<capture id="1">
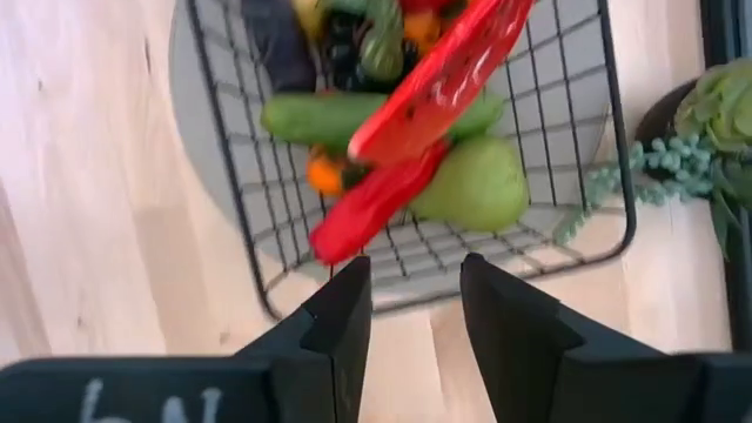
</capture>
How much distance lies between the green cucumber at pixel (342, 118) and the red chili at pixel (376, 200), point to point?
About 0.062 m.
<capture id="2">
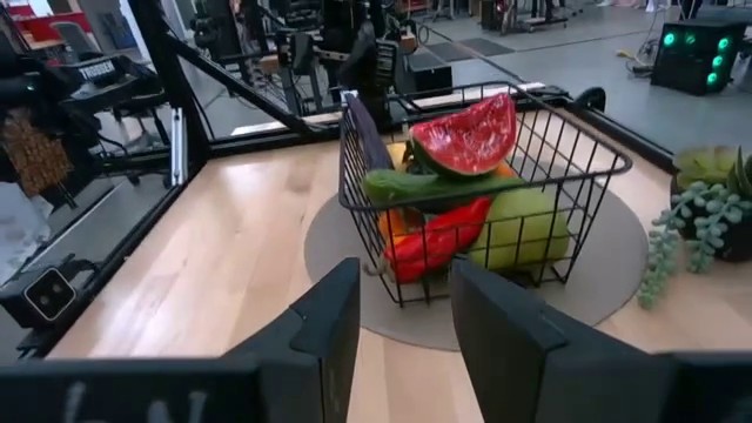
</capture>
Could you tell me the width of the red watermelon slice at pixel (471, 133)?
About 0.066 m.
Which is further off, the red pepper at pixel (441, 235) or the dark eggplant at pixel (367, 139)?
The dark eggplant.
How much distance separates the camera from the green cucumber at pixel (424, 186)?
About 0.391 m.
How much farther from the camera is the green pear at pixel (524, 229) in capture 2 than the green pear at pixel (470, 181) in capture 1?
0.071 m.
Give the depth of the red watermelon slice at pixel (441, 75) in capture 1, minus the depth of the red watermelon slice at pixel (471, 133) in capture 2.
-0.182 m.
